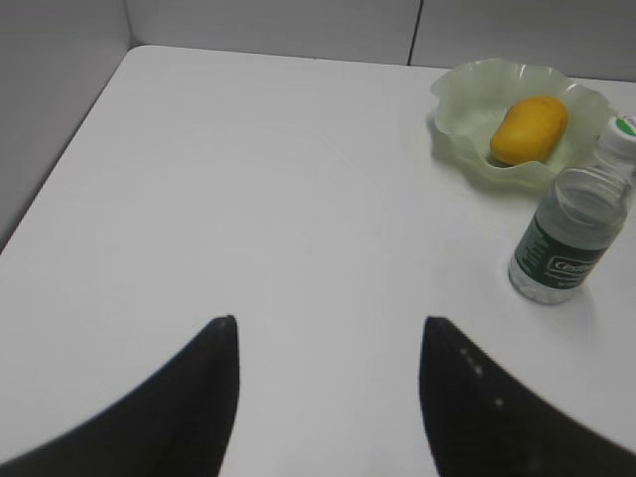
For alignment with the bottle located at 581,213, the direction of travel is right.
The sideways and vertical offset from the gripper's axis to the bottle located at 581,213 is 18.8 cm to the right and 4.8 cm down.
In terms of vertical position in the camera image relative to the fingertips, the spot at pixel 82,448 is further down.
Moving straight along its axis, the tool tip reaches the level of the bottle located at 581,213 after 23.9 cm.
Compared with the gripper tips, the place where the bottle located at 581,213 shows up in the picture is higher.
